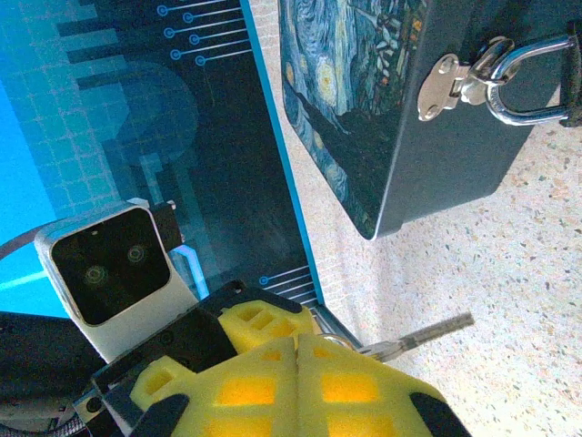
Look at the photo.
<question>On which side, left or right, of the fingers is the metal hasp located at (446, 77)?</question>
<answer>right</answer>
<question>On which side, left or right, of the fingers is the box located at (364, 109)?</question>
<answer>right</answer>
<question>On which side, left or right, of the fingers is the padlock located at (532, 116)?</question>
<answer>right</answer>
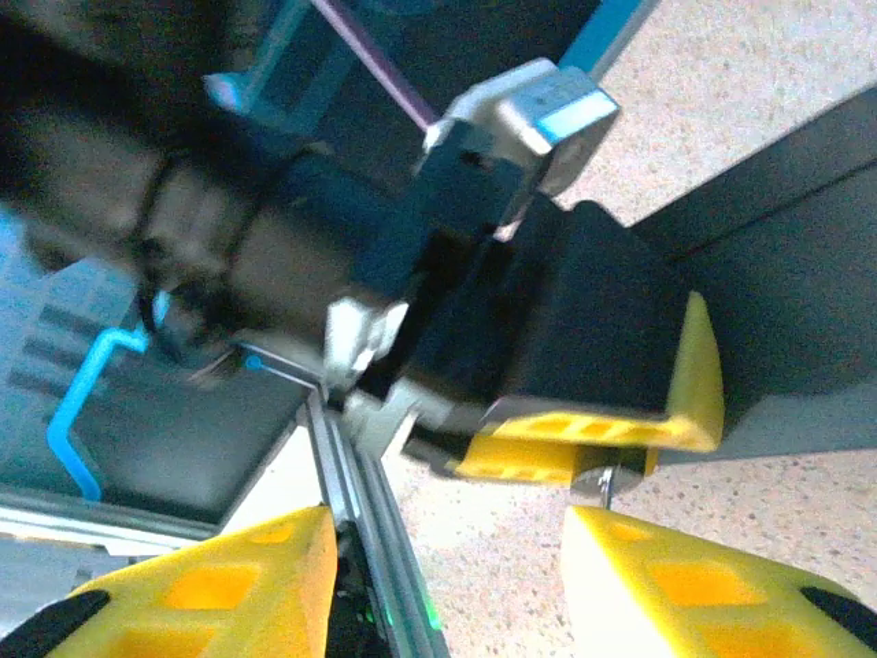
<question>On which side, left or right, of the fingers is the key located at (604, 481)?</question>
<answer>right</answer>
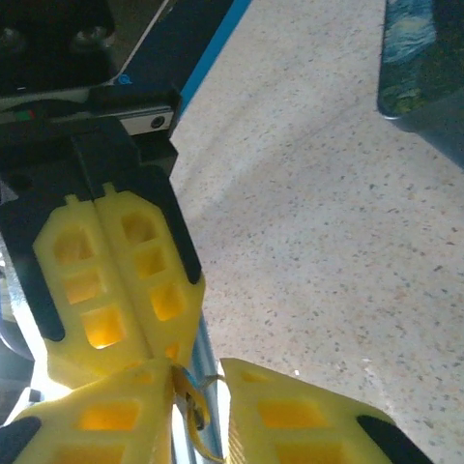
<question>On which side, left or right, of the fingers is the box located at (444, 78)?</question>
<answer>right</answer>
